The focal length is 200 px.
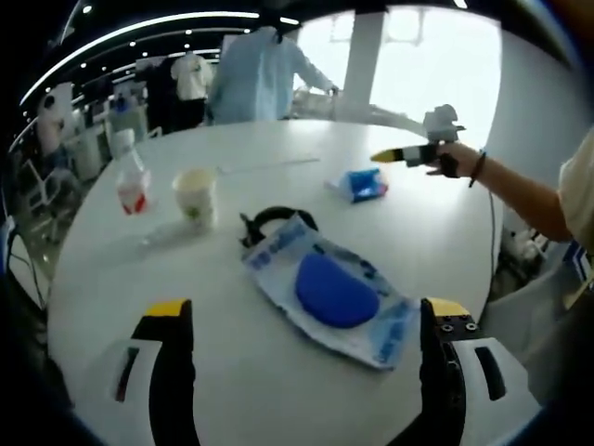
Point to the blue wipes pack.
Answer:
(360, 185)

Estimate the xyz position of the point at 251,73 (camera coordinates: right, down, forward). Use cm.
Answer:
(-27.7, -75.4, 79.9)

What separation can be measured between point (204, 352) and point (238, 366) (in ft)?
0.13

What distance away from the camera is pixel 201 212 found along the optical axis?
259mm

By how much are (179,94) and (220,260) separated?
2488 mm

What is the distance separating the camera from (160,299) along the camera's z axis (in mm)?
177

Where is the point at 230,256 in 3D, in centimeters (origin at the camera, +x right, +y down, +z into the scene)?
(-10.2, 5.3, 25.3)

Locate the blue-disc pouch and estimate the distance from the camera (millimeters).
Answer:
(330, 287), 220 millimeters

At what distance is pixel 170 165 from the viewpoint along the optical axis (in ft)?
1.50

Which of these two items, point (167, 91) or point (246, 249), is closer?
point (246, 249)

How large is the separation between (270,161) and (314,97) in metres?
2.46

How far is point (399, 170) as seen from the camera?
2.050 feet

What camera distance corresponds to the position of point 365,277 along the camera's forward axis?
0.802ft

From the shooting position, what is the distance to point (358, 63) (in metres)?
2.25

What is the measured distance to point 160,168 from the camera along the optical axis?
44.2cm

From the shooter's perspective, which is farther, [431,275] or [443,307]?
[431,275]

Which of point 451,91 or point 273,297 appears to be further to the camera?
point 451,91

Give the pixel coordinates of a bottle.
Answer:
(131,181)

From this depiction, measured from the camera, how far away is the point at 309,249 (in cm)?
25.8

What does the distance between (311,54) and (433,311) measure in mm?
4402
